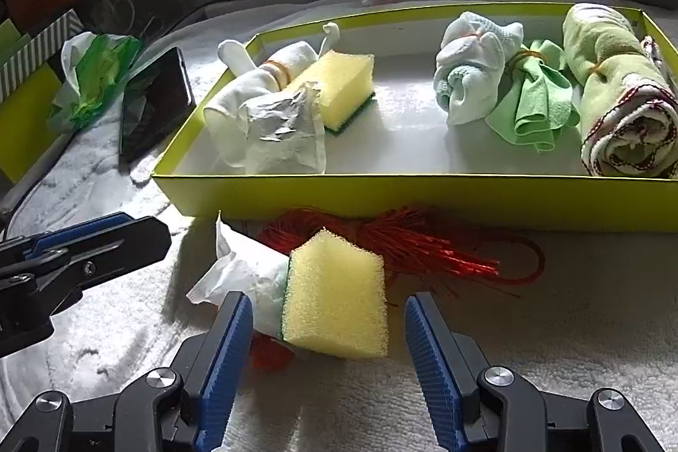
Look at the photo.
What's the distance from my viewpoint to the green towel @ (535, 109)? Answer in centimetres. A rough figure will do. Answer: The depth is 15 centimetres.
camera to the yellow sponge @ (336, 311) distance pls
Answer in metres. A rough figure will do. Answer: Around 0.12 metres.
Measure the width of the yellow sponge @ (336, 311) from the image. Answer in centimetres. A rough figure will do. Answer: 3 centimetres wide.
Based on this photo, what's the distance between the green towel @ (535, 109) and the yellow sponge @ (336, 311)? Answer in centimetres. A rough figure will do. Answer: 12 centimetres
